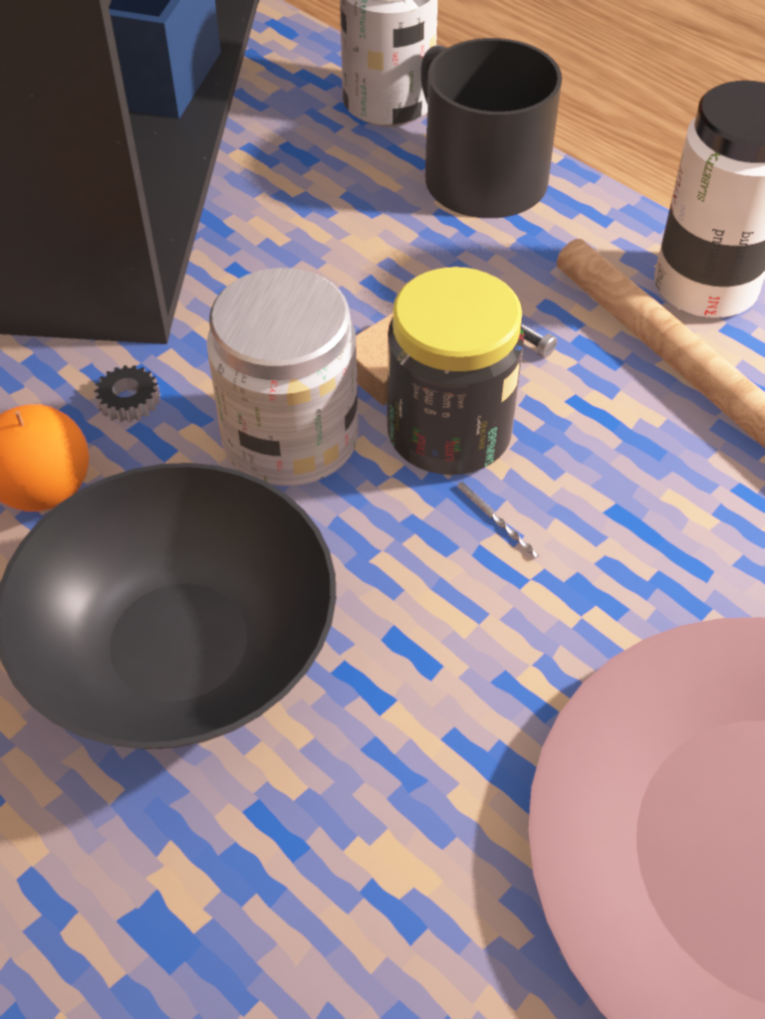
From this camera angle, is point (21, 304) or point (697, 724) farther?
point (21, 304)

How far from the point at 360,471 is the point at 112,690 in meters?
0.196

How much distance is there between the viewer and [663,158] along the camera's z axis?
2.002m

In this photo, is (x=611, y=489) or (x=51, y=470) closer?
(x=51, y=470)

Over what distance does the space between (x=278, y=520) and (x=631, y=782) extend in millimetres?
227

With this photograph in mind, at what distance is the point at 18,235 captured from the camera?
72.6cm

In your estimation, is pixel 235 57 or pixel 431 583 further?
pixel 235 57

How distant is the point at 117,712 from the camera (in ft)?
2.021

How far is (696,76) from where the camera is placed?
2.145 meters

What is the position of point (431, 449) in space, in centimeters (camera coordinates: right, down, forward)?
(2.8, -3.5, 69.9)

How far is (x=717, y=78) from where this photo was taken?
2.141 meters

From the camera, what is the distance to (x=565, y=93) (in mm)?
2115

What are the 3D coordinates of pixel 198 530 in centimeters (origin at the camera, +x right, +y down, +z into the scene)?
(-10.2, 1.2, 67.5)

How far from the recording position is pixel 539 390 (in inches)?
30.07

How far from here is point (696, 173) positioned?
2.381ft

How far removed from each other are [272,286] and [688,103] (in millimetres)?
1644

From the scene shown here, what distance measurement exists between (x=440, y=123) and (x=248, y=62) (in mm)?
238
